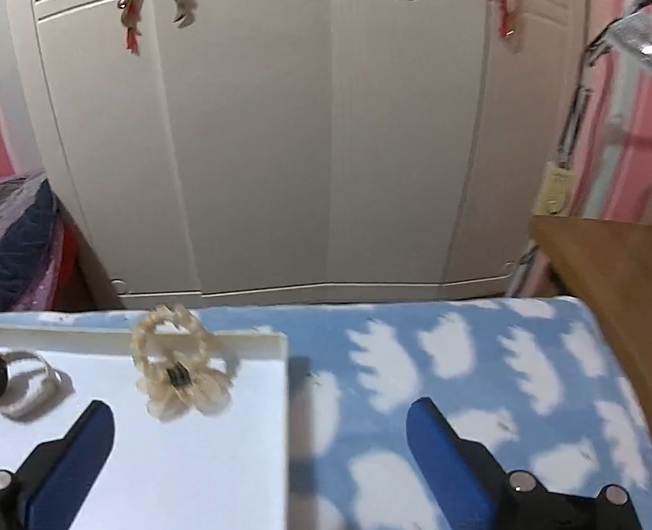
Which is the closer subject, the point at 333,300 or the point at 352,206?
the point at 352,206

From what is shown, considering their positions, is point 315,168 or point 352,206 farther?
point 352,206

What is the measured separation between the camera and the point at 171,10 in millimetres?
678

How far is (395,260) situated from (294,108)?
565 mm

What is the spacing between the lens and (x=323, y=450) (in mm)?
253

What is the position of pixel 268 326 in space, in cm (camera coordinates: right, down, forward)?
(-5.2, 5.5, 34.3)

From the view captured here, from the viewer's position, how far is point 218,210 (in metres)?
1.028

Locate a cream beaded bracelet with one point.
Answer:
(179, 372)

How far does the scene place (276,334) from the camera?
0.291 metres

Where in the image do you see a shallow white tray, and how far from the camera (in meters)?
[131, 506], 0.199 meters

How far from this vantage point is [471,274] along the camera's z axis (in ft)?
4.225

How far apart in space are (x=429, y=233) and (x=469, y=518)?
3.719 ft

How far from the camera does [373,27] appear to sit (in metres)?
0.787

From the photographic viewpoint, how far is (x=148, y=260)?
3.567ft

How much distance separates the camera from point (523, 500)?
65mm

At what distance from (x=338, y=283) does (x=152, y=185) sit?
0.650 meters

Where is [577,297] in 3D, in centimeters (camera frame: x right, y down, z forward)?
(34.4, 3.5, 43.7)

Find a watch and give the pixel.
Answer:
[17,381]

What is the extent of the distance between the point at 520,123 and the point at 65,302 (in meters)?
1.421

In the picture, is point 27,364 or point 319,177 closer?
point 27,364
